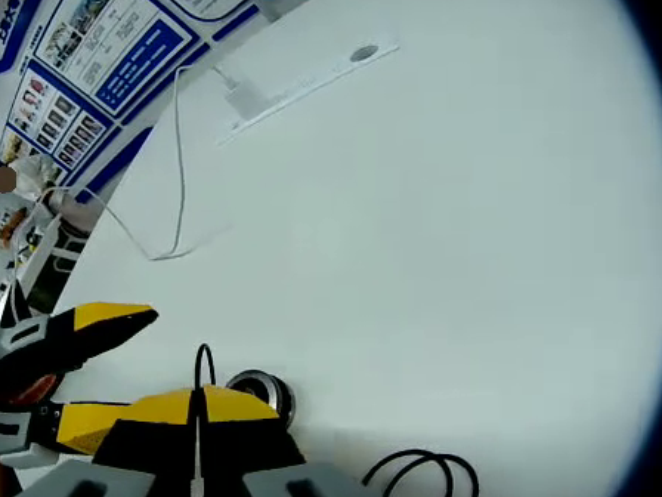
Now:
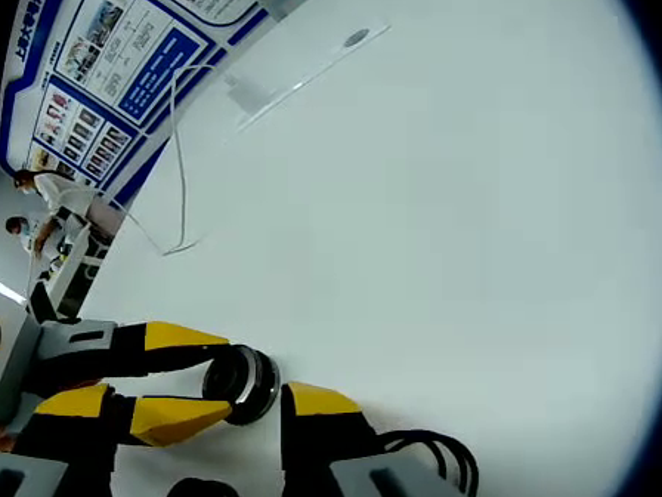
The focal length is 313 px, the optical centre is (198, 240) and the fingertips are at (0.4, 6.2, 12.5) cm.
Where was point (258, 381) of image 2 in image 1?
[279, 407]
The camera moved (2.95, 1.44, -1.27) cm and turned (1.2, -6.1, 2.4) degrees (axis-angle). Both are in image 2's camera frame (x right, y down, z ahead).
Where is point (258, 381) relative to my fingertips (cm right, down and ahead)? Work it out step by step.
Match in image 1: (279, 407)
Lens distortion: too large to triangulate
Depth by eye ≈ 13.8 cm
Right of the camera ≈ 2.9 cm
Down from the camera ≈ 6.8 cm
Offset = (right, down, depth) − fingertips = (2.9, 6.8, 13.8) − (0.4, 6.2, 12.5) = (2.5, 0.6, 1.3) cm
Between the fingers? maybe
